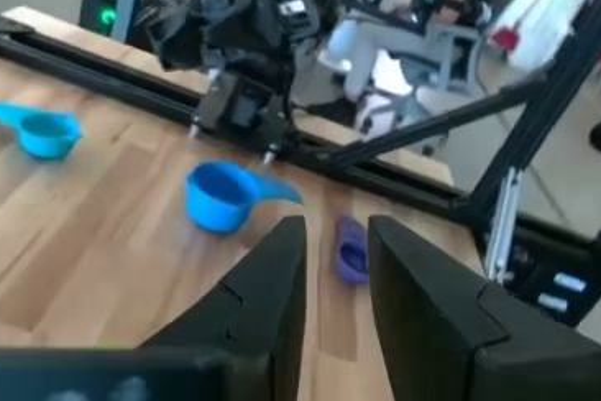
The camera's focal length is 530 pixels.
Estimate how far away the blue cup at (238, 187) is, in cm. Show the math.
Physical size ≈ 10.1 cm
Opposite edges: (187, 211), (268, 175)
Size in the image = √((268 - 187)² + (211 - 175)²) = 89 px
Depth = focal length · physical size / size in the image = 530 · 10.1 / 89 = 60.1 cm
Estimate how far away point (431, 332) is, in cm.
7.2
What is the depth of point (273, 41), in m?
0.508
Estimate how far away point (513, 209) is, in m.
0.714
